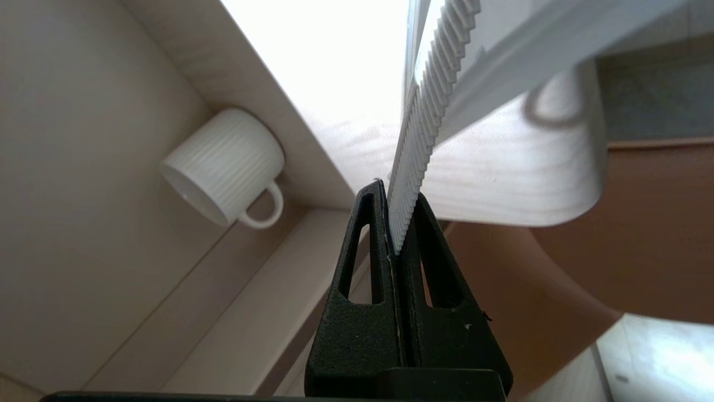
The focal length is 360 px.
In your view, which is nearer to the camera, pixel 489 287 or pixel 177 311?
pixel 177 311

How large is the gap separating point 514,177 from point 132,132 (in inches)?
14.33

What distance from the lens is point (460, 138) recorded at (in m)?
0.244

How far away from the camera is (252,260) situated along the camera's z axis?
43.0 cm

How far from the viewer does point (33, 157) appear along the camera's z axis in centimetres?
32.0

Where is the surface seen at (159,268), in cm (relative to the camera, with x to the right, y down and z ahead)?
(-21.6, 7.2, 38.7)

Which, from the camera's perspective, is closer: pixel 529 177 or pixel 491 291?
pixel 529 177

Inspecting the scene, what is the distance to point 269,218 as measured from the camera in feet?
1.342

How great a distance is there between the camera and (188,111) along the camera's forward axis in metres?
0.404

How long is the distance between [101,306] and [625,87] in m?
1.132

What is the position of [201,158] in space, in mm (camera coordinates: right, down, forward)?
(-152, -42, 344)

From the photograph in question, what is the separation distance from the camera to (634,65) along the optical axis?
2.804 feet

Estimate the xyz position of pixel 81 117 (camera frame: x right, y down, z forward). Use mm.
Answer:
(-266, -80, 341)

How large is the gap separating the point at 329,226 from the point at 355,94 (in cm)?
18.3

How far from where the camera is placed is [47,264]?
0.327 metres

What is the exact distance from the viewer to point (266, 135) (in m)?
0.374

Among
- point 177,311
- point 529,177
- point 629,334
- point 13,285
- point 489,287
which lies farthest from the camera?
point 629,334

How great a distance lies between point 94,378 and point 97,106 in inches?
10.48

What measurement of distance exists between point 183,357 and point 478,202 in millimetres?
336

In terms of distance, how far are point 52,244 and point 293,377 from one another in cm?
25.4

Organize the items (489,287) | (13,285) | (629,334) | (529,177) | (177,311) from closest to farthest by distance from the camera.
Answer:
(529,177) < (13,285) < (177,311) < (489,287) < (629,334)

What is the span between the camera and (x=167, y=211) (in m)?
0.392

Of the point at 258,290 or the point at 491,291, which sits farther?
the point at 491,291
